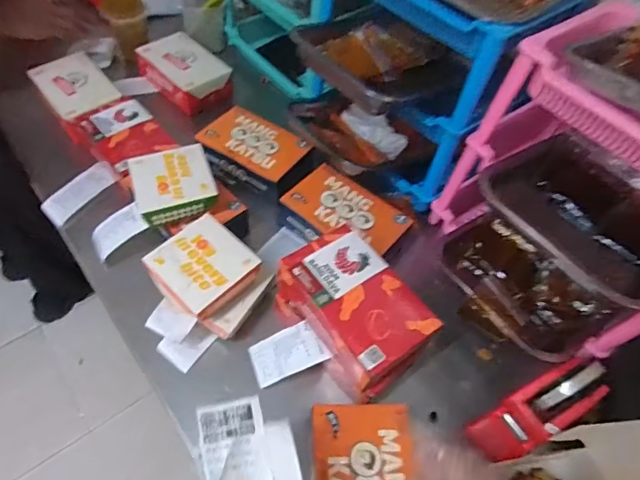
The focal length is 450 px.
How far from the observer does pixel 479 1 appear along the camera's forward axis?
0.608 meters

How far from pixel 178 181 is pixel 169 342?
0.735ft

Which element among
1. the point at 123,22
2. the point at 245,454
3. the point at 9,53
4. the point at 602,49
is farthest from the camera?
the point at 9,53

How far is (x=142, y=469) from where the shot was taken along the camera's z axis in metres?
1.186

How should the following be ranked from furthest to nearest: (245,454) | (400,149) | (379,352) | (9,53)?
(9,53) > (400,149) > (379,352) > (245,454)

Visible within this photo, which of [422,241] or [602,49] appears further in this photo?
[422,241]

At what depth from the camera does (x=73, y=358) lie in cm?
143.5

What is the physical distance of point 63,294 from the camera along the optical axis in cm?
142.0

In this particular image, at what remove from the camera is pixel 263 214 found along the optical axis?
0.748 metres

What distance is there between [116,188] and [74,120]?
0.471 ft

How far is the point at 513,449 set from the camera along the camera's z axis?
52.1cm

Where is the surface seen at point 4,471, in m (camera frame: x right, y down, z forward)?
(-1.003, 0.737, 1.351)

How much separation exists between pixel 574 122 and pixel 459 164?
0.517 feet

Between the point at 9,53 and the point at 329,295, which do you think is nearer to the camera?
the point at 329,295

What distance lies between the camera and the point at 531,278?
664mm

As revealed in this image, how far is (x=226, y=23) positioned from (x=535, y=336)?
0.844m

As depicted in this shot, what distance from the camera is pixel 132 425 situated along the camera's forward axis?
1211 millimetres

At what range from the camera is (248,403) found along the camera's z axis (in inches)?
15.55

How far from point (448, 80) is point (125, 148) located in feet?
1.723

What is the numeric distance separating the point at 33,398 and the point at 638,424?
160.1 cm

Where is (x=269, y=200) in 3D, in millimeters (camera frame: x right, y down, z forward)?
(-84, -65, 735)

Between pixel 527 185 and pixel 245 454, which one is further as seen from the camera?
pixel 527 185

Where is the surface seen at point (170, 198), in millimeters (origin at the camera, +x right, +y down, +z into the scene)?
(-210, -59, 618)
